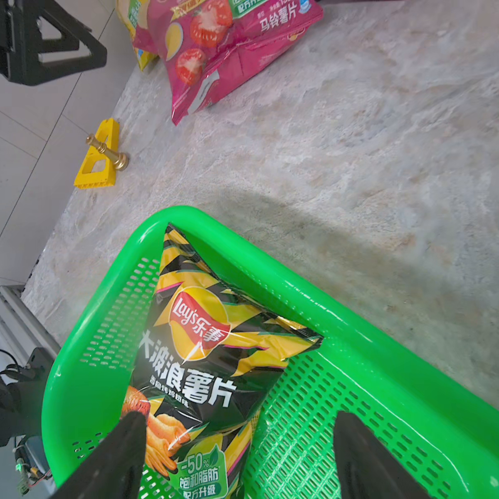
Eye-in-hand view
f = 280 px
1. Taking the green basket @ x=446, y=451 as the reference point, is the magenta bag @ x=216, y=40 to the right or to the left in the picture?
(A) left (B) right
A
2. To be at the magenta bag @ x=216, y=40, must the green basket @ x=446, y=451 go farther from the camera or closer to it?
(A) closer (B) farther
B
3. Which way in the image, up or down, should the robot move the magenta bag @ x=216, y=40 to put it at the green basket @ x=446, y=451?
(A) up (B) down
B
